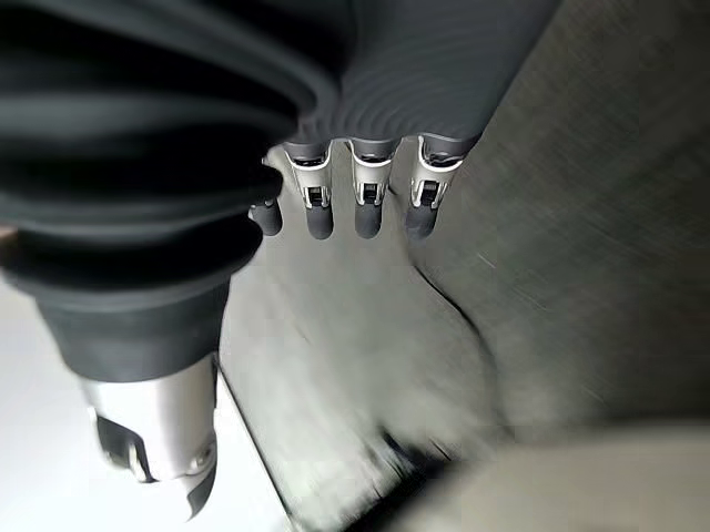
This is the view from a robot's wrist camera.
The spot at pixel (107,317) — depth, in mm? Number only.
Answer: 61
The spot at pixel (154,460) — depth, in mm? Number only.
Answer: 129
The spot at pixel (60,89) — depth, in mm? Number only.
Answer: 39
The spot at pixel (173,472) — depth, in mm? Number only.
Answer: 134
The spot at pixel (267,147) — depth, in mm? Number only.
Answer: 63
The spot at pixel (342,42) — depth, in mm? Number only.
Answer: 55
